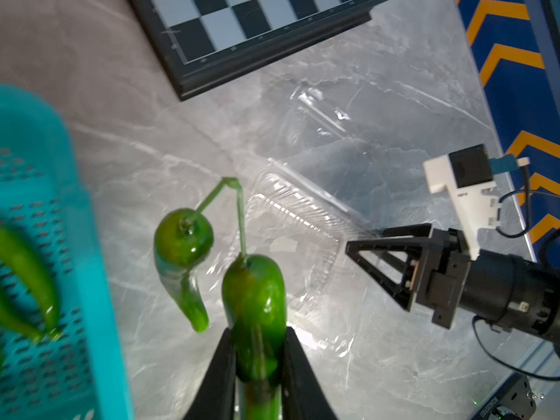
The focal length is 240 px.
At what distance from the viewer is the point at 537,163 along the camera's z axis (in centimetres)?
50.3

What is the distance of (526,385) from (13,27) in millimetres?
851

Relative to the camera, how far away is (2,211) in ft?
0.615

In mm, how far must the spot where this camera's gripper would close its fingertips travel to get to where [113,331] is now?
106

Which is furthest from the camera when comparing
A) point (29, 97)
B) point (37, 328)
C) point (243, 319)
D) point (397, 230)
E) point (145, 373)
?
point (397, 230)

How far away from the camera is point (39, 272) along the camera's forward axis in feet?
0.614

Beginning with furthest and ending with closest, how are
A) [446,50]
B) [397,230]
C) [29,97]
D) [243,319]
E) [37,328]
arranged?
1. [446,50]
2. [397,230]
3. [37,328]
4. [29,97]
5. [243,319]

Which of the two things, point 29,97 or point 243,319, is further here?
point 29,97

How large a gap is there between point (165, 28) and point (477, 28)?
59.6 centimetres

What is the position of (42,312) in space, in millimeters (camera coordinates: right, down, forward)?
(-209, 84, 190)

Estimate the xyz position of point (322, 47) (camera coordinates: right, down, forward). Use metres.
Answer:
(0.058, -0.212, 0.331)

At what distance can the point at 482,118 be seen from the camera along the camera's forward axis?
45.4 centimetres

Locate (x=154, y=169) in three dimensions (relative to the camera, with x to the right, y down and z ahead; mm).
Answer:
(-136, -41, 242)

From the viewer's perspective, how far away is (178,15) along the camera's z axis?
224 mm

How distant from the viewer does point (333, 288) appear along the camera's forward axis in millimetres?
319

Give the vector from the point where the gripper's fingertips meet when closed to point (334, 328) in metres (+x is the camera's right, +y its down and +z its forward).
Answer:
(0.078, 0.096, 0.222)

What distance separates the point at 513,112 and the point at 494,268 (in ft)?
1.477

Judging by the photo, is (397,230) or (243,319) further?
(397,230)

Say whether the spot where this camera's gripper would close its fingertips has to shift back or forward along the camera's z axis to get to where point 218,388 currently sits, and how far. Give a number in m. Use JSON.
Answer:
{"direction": "back", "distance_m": 0.039}

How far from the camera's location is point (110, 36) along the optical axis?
0.231m

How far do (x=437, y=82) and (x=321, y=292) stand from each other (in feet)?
1.247

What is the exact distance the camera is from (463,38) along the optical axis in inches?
17.56

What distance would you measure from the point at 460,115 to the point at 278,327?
0.507 m

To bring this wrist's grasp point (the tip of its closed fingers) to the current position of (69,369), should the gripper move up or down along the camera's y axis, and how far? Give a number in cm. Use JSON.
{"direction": "down", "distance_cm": 9.2}

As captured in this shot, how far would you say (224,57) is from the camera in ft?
0.786

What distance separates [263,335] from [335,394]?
0.314 metres

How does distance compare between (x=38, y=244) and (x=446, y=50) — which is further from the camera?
(x=446, y=50)
